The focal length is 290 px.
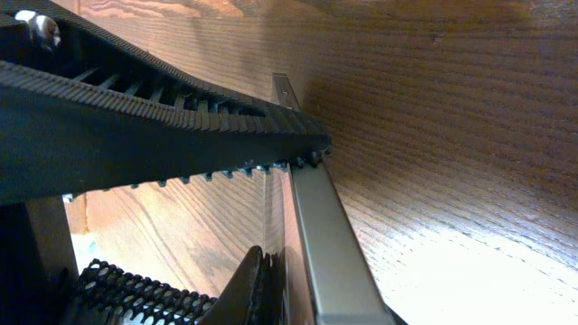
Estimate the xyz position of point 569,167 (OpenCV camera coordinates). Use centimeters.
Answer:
(9.0, 0.2, 9.2)

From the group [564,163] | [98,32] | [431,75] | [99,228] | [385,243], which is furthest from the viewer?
[99,228]

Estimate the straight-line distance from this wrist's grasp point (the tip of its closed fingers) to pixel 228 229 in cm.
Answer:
15.2

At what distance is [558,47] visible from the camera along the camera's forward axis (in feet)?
0.301

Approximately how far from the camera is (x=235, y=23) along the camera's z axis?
20.8 centimetres

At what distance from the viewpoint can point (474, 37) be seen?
107mm

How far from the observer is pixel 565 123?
0.302 feet

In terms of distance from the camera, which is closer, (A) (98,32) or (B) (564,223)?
(A) (98,32)

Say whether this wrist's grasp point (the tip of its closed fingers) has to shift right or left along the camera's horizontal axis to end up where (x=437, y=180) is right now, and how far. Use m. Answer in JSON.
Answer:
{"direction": "right", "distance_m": 0.063}

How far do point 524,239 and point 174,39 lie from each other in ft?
0.970

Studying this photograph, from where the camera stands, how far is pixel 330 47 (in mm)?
153

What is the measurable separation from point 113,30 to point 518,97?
0.472 meters

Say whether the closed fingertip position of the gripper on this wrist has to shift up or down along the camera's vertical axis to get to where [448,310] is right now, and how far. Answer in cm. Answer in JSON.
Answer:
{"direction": "down", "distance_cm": 2.8}

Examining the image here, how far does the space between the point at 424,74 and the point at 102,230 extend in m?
0.621

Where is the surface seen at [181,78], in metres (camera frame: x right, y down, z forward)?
(-0.024, -0.019, 0.068)

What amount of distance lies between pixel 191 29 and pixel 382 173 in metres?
0.210

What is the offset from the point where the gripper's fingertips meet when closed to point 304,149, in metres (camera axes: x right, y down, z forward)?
(0.005, -0.038, -0.024)

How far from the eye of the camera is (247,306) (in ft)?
0.202

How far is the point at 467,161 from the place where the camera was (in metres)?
0.112

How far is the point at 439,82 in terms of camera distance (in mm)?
117

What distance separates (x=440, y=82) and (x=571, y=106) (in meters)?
0.040

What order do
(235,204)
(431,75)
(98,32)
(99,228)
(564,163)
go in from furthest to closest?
(99,228) → (235,204) → (431,75) → (564,163) → (98,32)

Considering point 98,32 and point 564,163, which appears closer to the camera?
point 98,32

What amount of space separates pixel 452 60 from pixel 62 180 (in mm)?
127

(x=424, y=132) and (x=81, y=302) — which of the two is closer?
(x=81, y=302)

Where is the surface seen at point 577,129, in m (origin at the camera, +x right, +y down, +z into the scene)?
(0.090, -0.010, 0.090)

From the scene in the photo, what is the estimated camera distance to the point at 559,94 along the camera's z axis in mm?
92
